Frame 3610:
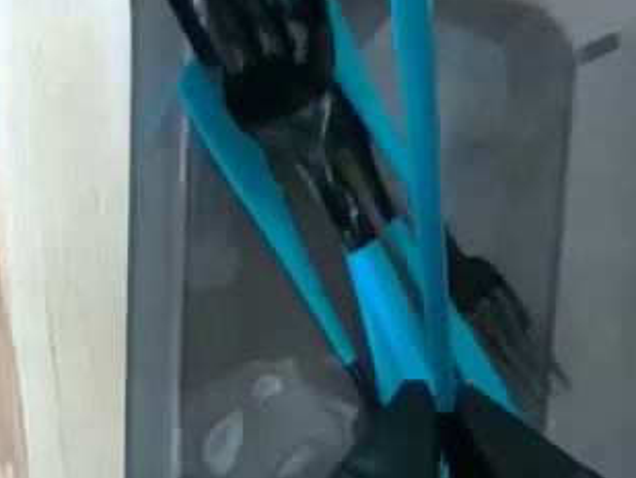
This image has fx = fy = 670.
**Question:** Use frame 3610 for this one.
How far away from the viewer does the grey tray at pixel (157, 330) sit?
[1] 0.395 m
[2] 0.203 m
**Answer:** [2]

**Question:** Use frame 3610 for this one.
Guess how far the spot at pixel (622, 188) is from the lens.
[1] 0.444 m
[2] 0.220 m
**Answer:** [2]

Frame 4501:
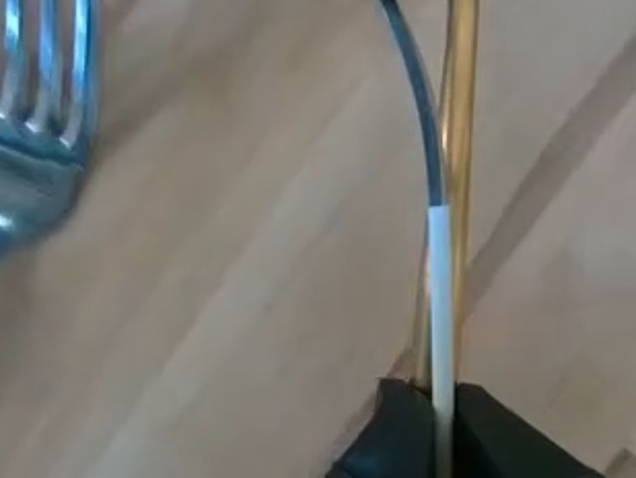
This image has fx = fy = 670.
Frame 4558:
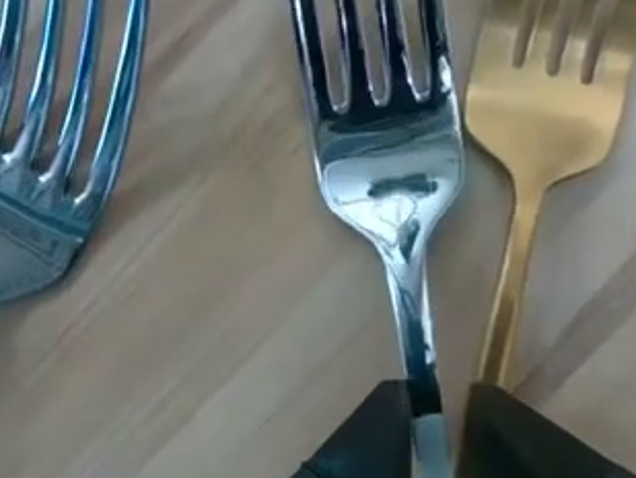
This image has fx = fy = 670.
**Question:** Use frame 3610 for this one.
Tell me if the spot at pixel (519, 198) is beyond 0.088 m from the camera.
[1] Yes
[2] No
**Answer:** [1]

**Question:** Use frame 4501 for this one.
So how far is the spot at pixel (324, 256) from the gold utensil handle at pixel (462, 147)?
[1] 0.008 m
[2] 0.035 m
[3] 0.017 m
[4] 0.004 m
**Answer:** [2]

